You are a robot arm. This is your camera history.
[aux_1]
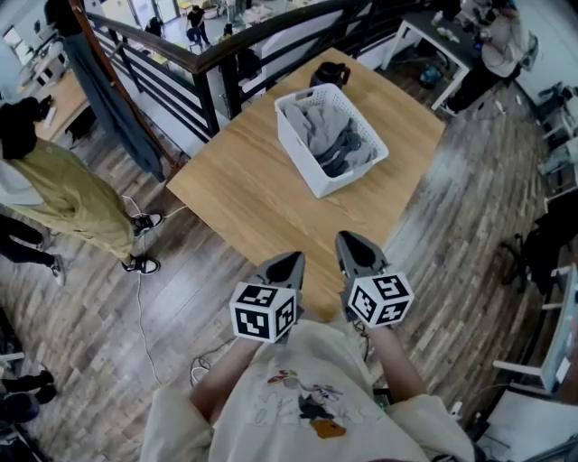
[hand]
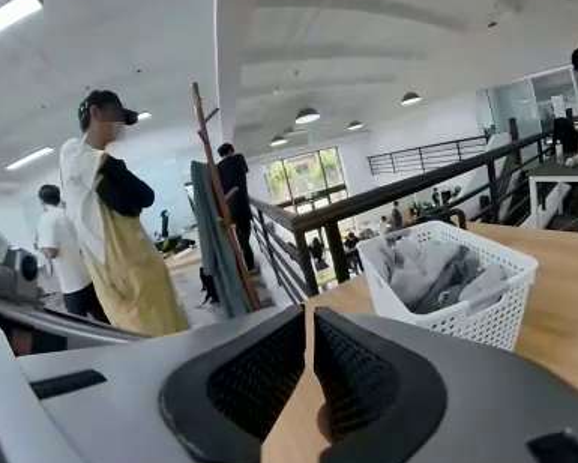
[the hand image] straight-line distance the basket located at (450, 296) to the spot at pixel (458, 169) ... 118.8 cm
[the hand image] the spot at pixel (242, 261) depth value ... 114.2 cm
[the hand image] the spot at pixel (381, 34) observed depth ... 326.8 cm
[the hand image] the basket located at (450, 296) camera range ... 32.4 cm
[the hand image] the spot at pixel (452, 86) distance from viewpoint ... 417.7 cm
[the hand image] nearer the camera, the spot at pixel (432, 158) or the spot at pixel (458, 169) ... the spot at pixel (458, 169)
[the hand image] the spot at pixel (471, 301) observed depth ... 25.8 cm
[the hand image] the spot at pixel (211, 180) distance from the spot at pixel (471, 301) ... 104.1 cm
